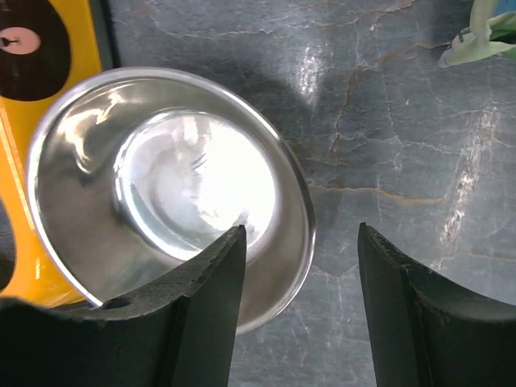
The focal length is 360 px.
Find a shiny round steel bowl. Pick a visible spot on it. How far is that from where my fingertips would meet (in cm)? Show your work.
Where the fingertips would meet: at (302, 235), depth: about 14.9 cm
Shiny round steel bowl: at (164, 166), depth: about 20.0 cm
Forward = object depth - fingertip depth = 20.0 - 14.9 = 5.1 cm
Right of the fingertips: about -7.9 cm
Down from the fingertips: about -3.3 cm
Distance = sqrt(forward^2 + right^2 + down^2) = sqrt(5.1^2 + (-7.9)^2 + (-3.3)^2) = 10.0 cm
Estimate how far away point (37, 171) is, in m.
0.161
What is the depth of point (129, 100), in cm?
16.1
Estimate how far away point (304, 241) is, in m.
0.164
